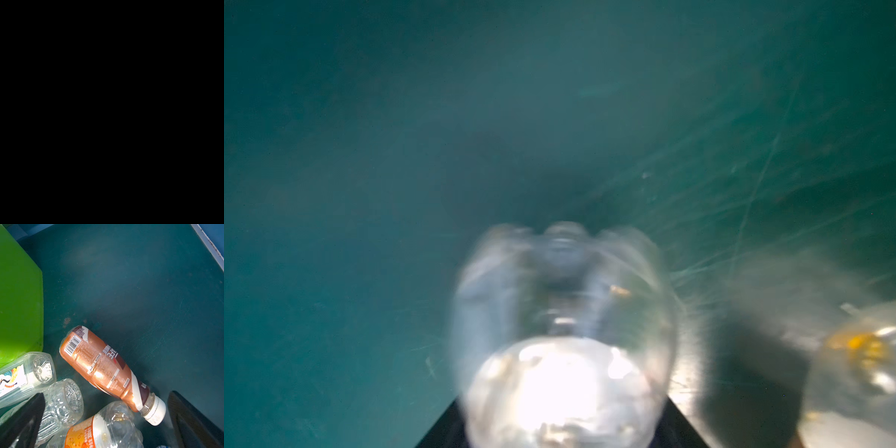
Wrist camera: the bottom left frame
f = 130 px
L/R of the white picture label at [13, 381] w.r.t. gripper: Left
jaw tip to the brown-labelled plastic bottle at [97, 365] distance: 72 mm
